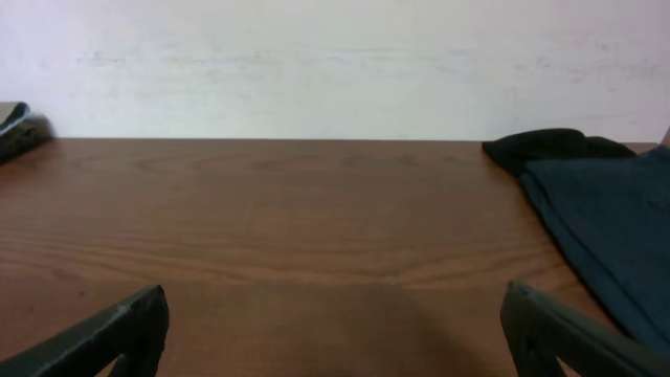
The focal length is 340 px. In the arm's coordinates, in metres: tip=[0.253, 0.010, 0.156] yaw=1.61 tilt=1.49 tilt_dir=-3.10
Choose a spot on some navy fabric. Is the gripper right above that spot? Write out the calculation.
Navy fabric: at (599, 199)
Going straight down, the gripper lands: below the image
Error right in the image: about 0.304 m
Error up in the image: about 0.272 m
Image right, in the arm's axes = (cos(yaw), sin(yaw)) = (cos(1.61), sin(1.61)) = (-0.039, 0.999)
Image up, in the arm's axes = (-sin(yaw), cos(yaw)) = (-0.999, -0.039)
Move = error right * image right + error up * image up = 0.304 * (-0.039, 0.999) + 0.272 * (-0.999, -0.039) = (-0.284, 0.293) m
Goal = tip + move = (0.253, 0.010) + (-0.284, 0.293) = (-0.031, 0.303) m
Distance to move = sqrt((-0.284)^2 + 0.293^2) = 0.408 m
Lined up (within 0.02 m)? 0.408 >= 0.02, so no
